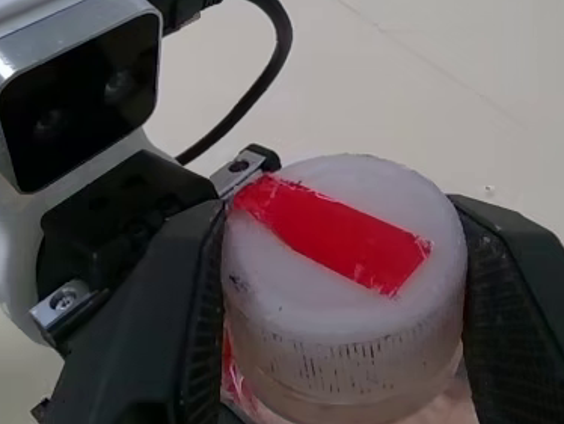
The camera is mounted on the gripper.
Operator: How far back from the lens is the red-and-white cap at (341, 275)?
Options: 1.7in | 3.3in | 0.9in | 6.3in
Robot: 3.3in
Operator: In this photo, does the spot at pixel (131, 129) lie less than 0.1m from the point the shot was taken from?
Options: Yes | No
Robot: No
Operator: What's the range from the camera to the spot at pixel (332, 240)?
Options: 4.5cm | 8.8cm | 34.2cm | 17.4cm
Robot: 8.8cm
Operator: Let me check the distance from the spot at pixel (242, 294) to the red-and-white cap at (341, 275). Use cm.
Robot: 1.5cm.
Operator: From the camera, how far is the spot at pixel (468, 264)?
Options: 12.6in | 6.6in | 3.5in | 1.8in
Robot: 3.5in
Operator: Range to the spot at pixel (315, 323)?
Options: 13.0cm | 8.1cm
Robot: 8.1cm
